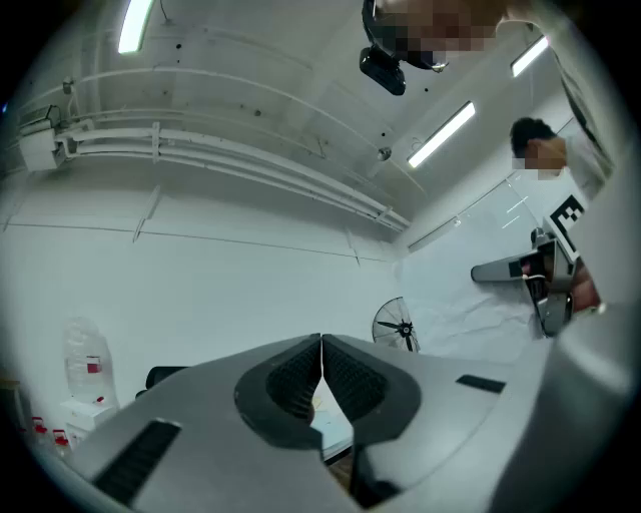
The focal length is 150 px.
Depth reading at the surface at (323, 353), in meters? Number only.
0.099
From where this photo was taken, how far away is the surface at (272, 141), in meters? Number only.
1.865
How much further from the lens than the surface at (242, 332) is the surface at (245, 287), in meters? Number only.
0.183
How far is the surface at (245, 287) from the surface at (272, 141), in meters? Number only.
2.079
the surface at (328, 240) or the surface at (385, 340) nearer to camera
surface at (385, 340)
